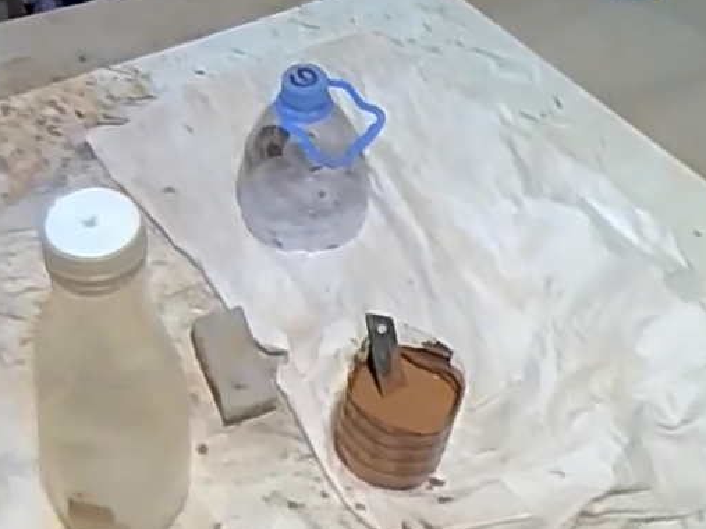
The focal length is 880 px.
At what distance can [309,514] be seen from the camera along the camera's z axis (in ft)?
1.69

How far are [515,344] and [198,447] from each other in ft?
0.71

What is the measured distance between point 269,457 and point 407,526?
89mm

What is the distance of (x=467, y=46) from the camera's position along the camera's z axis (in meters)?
0.83

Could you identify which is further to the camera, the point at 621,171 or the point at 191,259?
the point at 621,171

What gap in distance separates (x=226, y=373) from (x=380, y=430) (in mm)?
114

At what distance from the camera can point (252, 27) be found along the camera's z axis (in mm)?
829

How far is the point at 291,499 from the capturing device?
52.1 centimetres

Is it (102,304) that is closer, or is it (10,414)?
(102,304)

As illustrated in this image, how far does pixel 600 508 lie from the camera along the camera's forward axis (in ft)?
1.71

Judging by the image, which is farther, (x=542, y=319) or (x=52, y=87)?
(x=52, y=87)

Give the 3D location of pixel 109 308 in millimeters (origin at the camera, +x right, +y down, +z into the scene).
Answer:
(-106, 19, 381)

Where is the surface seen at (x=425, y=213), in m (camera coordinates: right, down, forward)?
(0.055, -0.040, 0.676)

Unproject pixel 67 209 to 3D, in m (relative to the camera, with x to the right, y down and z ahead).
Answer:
(-0.111, -0.022, 0.337)

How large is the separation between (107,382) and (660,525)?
330 mm

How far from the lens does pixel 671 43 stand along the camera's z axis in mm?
864

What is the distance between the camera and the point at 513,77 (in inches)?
31.45

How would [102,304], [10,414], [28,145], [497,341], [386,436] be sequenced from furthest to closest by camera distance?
[28,145] → [497,341] → [10,414] → [386,436] → [102,304]

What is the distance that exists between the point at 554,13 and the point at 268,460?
23.77 inches

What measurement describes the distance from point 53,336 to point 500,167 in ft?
1.35

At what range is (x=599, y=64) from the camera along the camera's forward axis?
0.85m

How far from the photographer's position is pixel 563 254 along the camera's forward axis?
2.075 ft

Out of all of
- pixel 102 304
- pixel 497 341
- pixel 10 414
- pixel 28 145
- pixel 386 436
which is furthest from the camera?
pixel 28 145
